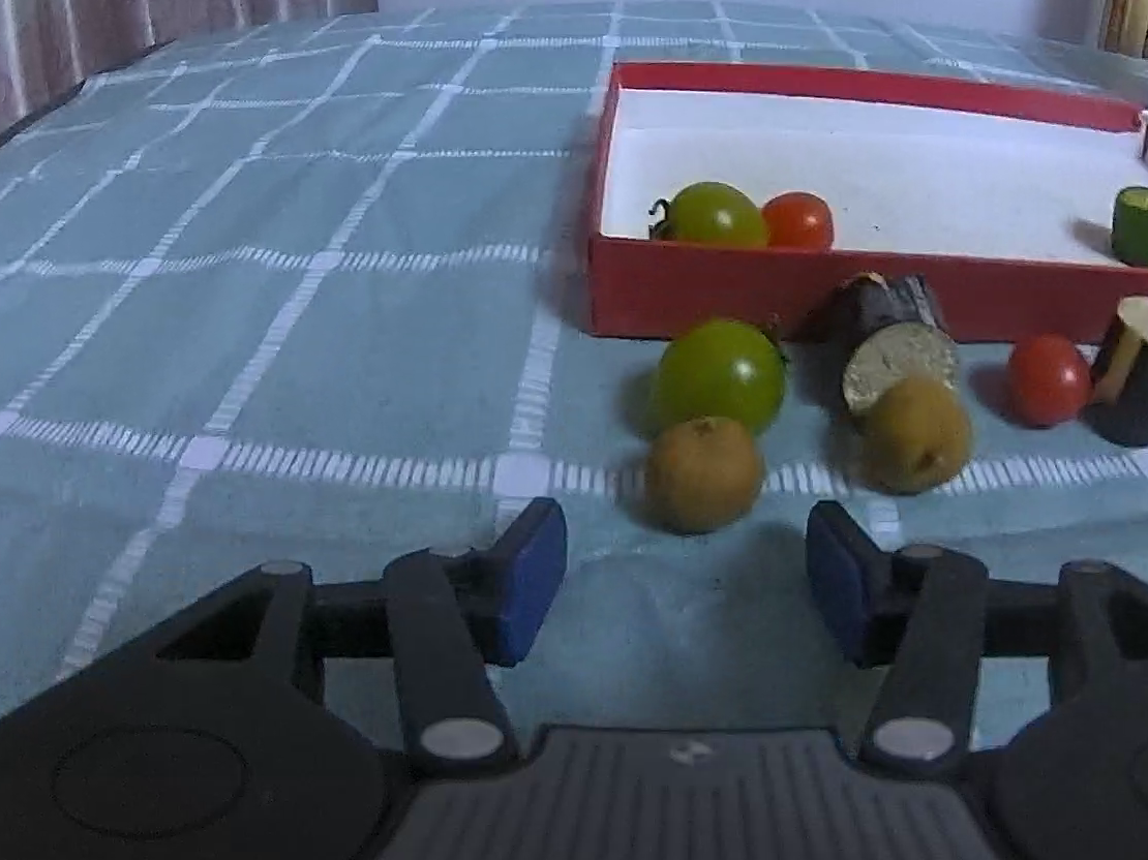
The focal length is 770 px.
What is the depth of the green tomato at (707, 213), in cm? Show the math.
Actual size ≈ 3.1 cm
Endpoints: (668, 207), (765, 223)
Apparent size = √((765 − 668)² + (223 − 207)²) = 98 px
Depth = focal length × actual size ÷ apparent size = 770 × 3.1 ÷ 98 = 24.4 cm
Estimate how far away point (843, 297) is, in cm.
21.6
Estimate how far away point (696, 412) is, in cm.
18.2
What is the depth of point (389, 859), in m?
0.044
